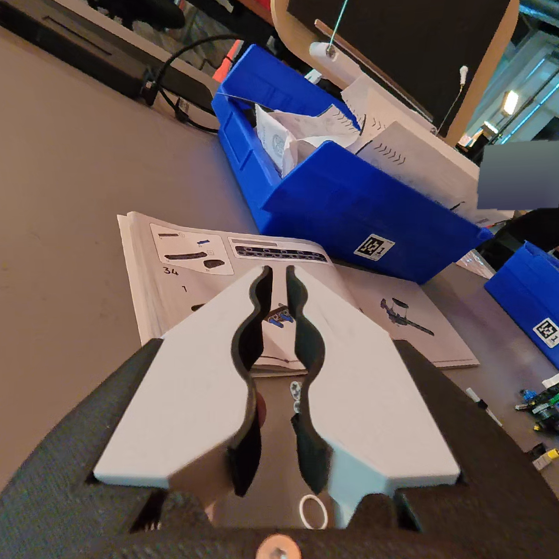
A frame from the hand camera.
What's the z-distance of the point at (273, 249) from the camera? Reply in plain English.
The z-distance from the camera to the point at (273, 249) is 310 millimeters.
is the point at (436, 27) behind the point at (127, 439) depth-wise
Reply YES or NO.
YES
Estimate the real-world distance between the point at (350, 344) and the point at (127, 439). Reply in plain English.
The point at (350, 344) and the point at (127, 439) sit about 53 millimeters from each other.
The point at (107, 416) nearer to the lens than the point at (115, 213)? Reply YES or NO.
YES
How far back from the lens is the point at (119, 337)? Reply in plain English.
The distance from the camera to the point at (119, 337) comes out to 187 millimeters.
